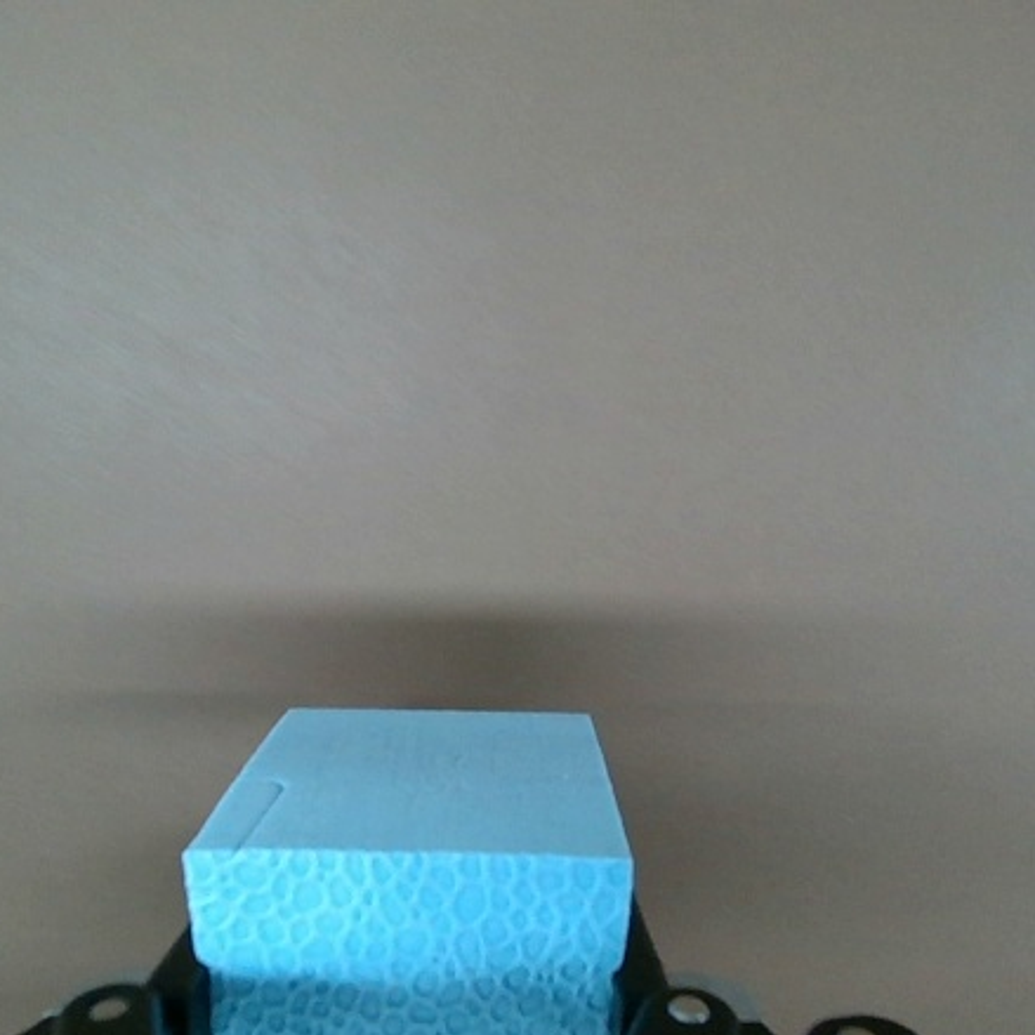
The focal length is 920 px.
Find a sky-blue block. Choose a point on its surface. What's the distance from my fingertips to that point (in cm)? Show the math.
Where the fingertips would meet: pixel (423, 921), depth ≈ 16.4 cm
Sky-blue block: pixel (409, 878), depth ≈ 13.0 cm
Forward = object depth - fingertip depth = 13.0 - 16.4 = -3.4 cm
Right of the fingertips ≈ 0.0 cm
Down from the fingertips ≈ -1.9 cm
Total distance = √(forward² + right² + down²) = √((-3.4)² + 0.0² + (-1.9)²) = 3.9 cm
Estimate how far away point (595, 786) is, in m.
0.156
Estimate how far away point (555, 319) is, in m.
0.243
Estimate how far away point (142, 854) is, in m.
0.247
